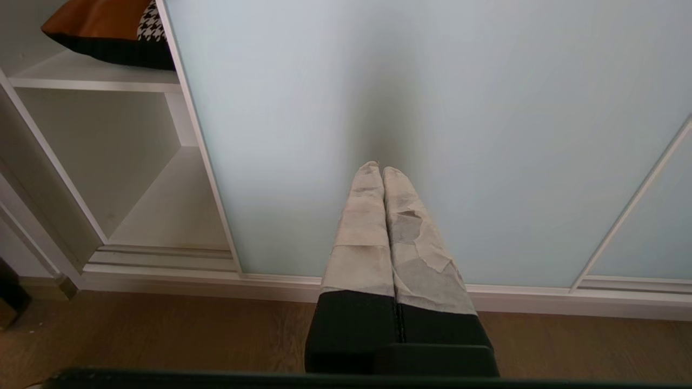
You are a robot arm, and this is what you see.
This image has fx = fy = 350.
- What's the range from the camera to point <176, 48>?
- 0.516 metres.
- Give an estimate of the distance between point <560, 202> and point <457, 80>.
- 0.324 metres.
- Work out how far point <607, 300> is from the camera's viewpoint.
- 0.783 metres.
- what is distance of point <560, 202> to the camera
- 0.649 metres.
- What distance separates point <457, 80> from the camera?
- 0.519 metres.
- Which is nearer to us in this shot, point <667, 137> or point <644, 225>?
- Point <667, 137>.
